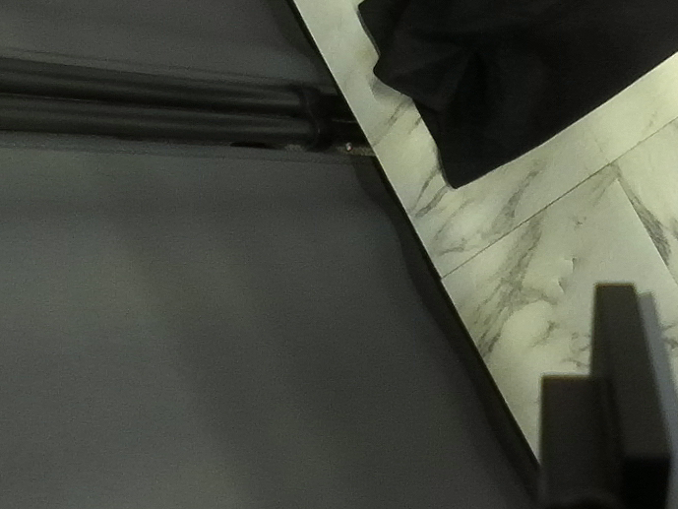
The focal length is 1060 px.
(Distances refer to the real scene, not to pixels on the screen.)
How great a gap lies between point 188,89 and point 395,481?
0.948ft

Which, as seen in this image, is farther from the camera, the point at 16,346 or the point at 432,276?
the point at 432,276

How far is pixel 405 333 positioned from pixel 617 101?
220mm

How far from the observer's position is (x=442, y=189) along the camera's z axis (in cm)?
77.6

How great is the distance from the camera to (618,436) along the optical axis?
106mm

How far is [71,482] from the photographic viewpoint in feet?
1.691

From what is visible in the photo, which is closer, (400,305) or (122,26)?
(122,26)

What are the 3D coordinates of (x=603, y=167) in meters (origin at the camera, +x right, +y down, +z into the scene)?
(0.176, -0.058, 0.699)

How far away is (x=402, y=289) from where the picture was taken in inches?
31.16

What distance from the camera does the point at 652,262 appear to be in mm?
681

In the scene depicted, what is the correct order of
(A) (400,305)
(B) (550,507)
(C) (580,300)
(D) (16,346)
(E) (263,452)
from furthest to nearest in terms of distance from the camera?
(A) (400,305) → (C) (580,300) → (E) (263,452) → (D) (16,346) → (B) (550,507)

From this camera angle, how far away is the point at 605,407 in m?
0.113

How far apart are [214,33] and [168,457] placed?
1.127 ft

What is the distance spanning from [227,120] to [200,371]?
0.206 meters

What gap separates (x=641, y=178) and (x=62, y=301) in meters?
0.363

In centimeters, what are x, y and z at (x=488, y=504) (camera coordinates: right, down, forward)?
(10.3, 17.3, 72.3)

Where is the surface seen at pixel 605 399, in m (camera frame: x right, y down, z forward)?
(0.029, 0.016, 0.114)

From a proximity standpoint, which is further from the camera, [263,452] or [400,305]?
[400,305]

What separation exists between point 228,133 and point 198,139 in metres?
0.027

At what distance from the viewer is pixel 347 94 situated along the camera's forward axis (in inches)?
32.28

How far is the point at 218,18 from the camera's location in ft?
2.633

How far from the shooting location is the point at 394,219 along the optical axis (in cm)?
80.8

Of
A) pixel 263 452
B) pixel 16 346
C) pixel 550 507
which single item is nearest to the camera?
pixel 550 507
